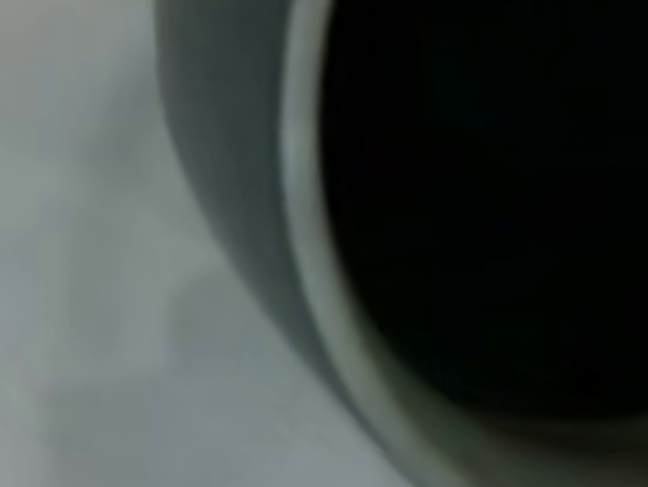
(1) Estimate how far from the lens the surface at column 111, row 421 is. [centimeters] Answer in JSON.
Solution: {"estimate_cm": 18.7}
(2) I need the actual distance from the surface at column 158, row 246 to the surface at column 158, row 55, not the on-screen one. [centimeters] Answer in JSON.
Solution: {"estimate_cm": 3.2}
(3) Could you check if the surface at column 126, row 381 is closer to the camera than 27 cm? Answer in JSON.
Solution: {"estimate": true}
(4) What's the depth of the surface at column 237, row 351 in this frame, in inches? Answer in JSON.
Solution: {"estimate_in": 7.4}
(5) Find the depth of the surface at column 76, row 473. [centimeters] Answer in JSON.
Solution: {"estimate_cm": 18.8}
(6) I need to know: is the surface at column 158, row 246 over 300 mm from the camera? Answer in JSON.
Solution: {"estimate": false}
